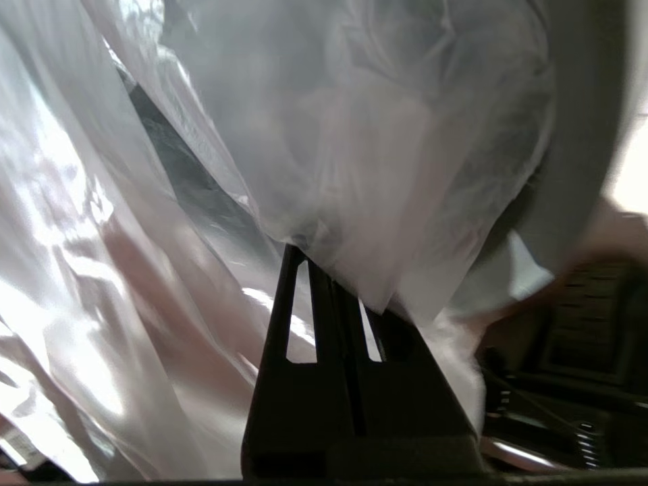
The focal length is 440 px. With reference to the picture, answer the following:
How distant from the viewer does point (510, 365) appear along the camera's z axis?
1.693ft

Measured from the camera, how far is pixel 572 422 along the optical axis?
410mm

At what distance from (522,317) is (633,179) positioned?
267 mm

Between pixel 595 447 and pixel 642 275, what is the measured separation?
22.2cm

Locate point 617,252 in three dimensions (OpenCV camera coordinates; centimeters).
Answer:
(33.0, 1.1, 51.2)

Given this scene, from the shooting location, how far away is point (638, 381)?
0.432 meters

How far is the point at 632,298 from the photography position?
0.474 metres

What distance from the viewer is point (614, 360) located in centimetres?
44.7

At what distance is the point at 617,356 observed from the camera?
448 mm

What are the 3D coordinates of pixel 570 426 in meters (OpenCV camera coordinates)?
(0.226, 0.170, 0.416)

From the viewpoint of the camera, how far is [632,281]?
1.584 feet

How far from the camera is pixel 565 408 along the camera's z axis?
1.398 feet

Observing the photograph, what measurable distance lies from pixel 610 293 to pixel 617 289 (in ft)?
0.035

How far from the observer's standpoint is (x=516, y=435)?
44.6 cm

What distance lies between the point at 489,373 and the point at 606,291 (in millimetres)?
146

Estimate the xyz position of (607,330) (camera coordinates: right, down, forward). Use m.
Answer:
(0.284, 0.088, 0.456)

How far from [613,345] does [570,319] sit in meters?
0.044
